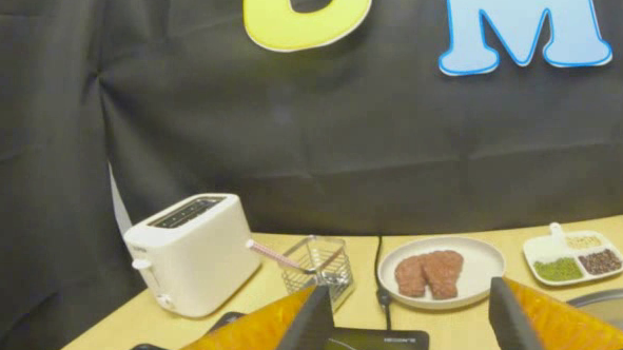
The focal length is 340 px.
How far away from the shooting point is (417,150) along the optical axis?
666 millimetres

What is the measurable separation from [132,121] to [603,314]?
3.816 ft

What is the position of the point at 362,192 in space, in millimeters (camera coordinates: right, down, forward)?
(111, 44, 741)

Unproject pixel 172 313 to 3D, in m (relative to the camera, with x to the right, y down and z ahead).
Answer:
(-0.283, 0.299, 0.557)

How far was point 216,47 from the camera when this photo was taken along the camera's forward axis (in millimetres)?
753

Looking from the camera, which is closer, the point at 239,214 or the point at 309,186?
the point at 239,214

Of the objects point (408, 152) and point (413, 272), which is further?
point (408, 152)

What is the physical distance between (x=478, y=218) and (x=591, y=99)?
0.386 m

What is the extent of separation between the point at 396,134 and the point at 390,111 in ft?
0.185

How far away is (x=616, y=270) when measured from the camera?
1.152ft

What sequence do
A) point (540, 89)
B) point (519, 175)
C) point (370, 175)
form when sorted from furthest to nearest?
point (370, 175), point (519, 175), point (540, 89)

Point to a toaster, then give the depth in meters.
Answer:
[191,251], 0.524 meters

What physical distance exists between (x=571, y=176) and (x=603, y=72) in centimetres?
26.7

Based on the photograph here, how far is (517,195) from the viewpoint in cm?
60.9

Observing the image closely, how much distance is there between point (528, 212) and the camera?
0.608 m

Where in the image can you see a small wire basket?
(318,264)

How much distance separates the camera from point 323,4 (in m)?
0.654

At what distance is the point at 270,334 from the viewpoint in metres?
0.113

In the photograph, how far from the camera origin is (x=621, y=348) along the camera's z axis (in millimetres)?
56
